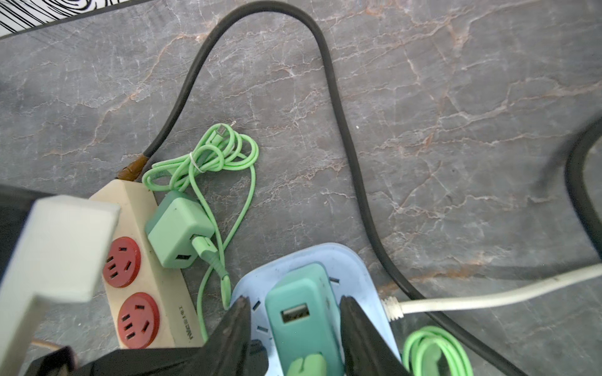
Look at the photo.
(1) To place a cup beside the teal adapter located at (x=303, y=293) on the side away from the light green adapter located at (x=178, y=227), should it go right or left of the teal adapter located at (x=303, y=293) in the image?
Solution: Right
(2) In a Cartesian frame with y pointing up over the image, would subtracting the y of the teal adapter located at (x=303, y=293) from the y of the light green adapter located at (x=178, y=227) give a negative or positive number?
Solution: Positive
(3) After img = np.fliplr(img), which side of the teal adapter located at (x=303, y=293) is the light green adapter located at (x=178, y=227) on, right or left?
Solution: Right
